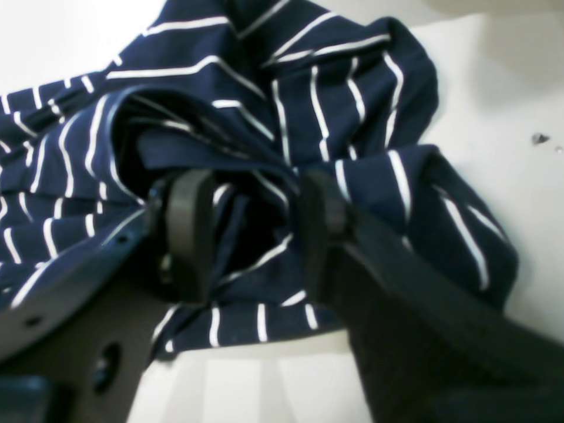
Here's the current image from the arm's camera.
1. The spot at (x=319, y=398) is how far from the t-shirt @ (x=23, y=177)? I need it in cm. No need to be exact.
24 centimeters.
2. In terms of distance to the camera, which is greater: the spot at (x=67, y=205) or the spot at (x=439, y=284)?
The spot at (x=67, y=205).
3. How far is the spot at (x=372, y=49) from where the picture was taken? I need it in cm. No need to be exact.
22 centimeters.
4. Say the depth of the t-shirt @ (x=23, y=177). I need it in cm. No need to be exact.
21 centimeters.
